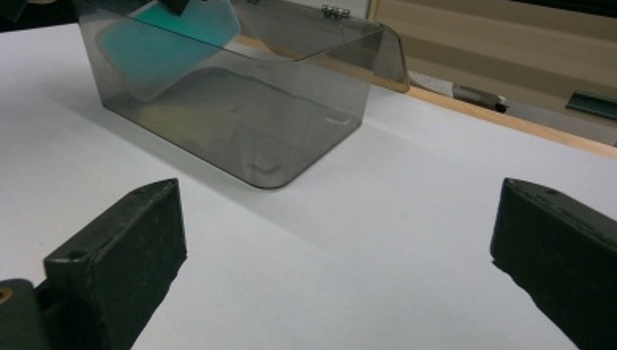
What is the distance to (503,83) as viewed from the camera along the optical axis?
4.223 feet

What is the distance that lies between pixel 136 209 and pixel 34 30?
59.6 cm

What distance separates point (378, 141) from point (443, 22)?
3.867 feet

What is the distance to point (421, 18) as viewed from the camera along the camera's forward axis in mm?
1318

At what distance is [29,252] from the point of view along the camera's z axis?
19.4 cm

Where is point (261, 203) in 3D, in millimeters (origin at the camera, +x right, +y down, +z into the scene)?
(-33, 20, 247)

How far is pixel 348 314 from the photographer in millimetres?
183

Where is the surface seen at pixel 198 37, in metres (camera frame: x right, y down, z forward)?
(-0.113, -0.141, 0.348)

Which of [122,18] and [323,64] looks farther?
[122,18]

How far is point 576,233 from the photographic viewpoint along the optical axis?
6.9 centimetres

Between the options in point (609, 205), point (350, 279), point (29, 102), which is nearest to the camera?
point (350, 279)

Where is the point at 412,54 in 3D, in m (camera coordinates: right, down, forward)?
(0.428, -0.499, 1.415)

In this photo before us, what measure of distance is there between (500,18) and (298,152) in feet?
4.124

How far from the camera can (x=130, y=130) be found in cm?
30.7

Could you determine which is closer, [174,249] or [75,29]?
[174,249]

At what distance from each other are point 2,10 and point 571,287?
37.8cm

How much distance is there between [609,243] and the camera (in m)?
0.063

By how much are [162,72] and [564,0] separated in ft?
3.374

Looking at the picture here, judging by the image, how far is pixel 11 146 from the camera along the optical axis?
27.1cm

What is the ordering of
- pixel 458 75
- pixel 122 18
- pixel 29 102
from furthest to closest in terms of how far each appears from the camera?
pixel 458 75, pixel 29 102, pixel 122 18

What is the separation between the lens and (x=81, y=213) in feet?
0.727

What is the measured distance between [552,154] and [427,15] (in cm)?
113.9

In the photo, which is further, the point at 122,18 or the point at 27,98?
the point at 27,98
